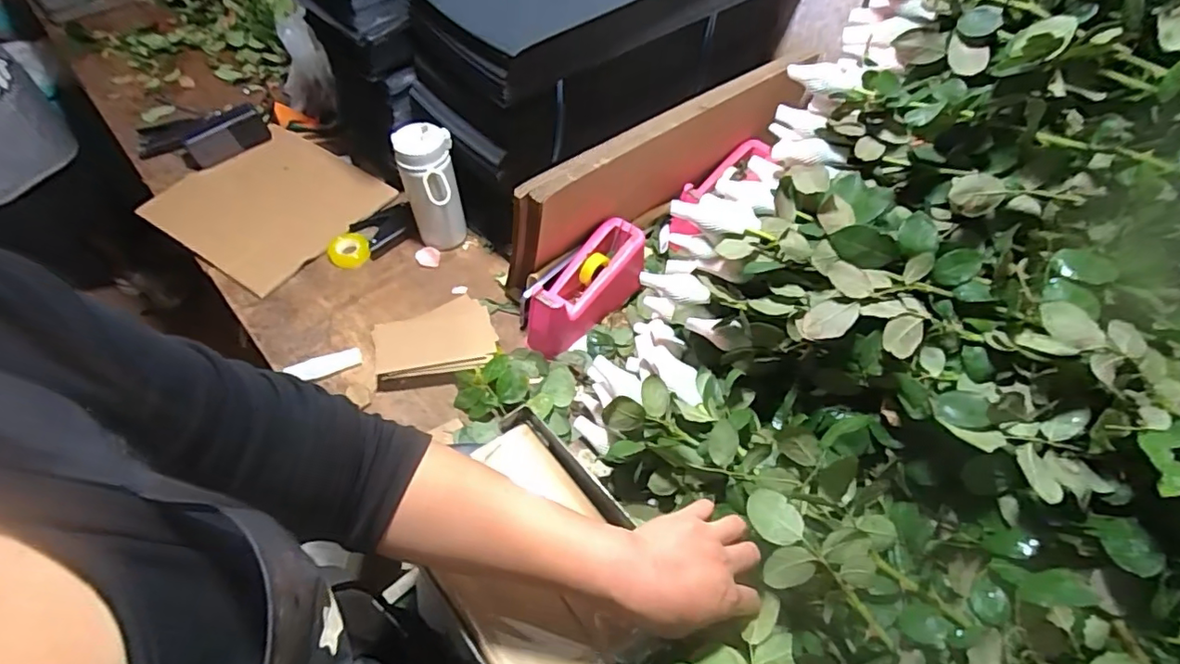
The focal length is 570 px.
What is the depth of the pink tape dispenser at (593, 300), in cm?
78.5
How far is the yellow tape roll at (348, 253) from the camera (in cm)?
87.8
